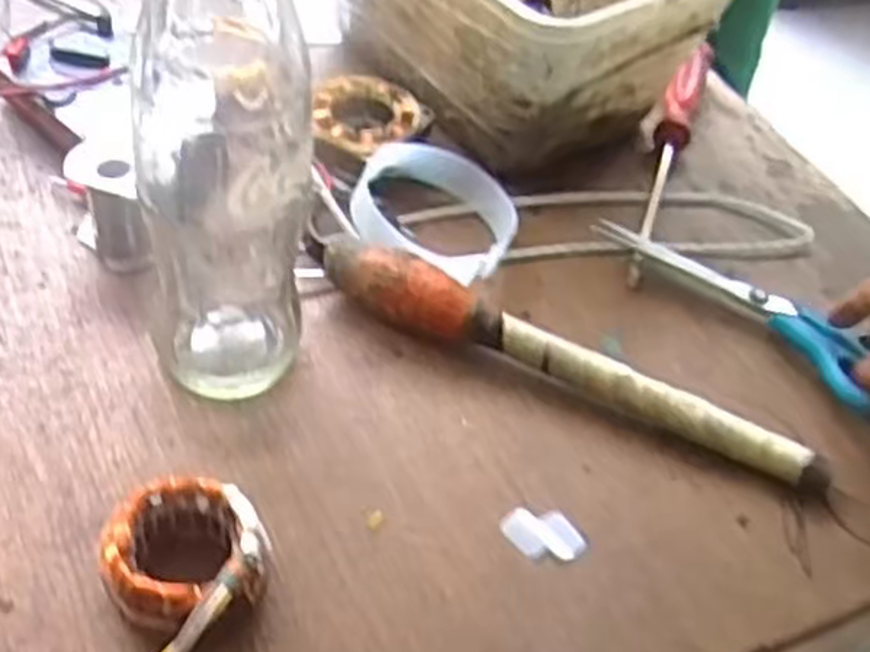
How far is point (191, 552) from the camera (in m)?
0.409
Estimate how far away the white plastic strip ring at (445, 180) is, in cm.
58.6
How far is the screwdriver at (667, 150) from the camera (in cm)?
63.5
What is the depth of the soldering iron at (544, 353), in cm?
52.5
